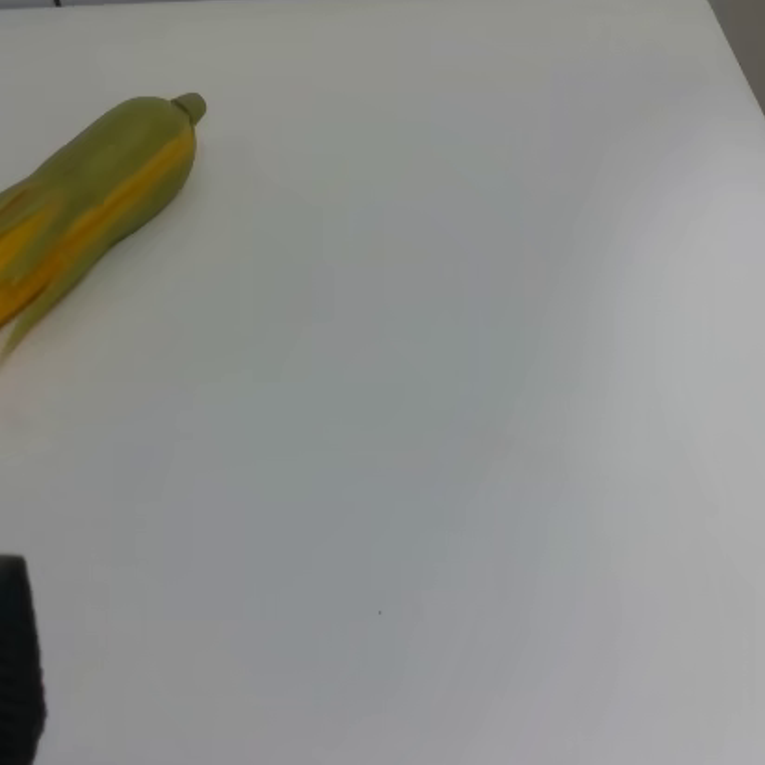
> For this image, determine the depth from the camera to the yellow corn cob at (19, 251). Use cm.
48.0
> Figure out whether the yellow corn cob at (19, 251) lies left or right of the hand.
left
